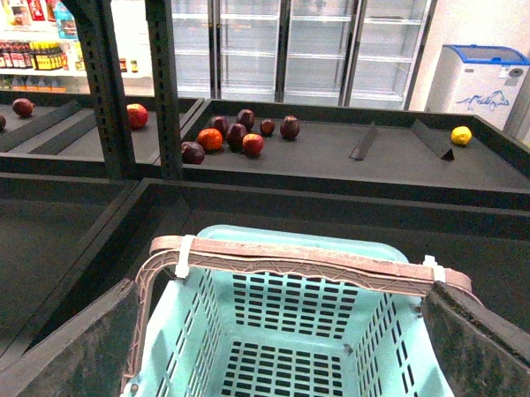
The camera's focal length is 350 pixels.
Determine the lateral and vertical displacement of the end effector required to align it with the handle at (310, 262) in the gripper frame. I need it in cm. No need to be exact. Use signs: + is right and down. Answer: 4, 10
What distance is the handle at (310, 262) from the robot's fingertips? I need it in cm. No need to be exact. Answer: 18
